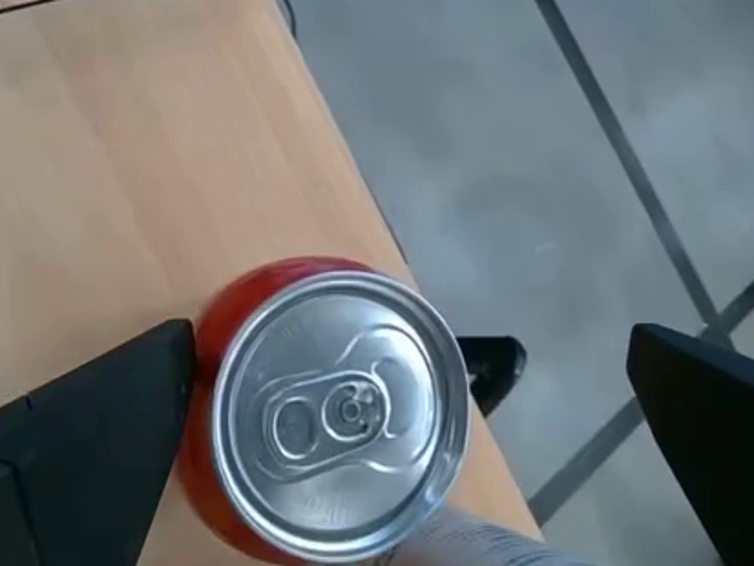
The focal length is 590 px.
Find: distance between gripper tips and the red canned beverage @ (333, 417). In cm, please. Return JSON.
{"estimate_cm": 2.3}
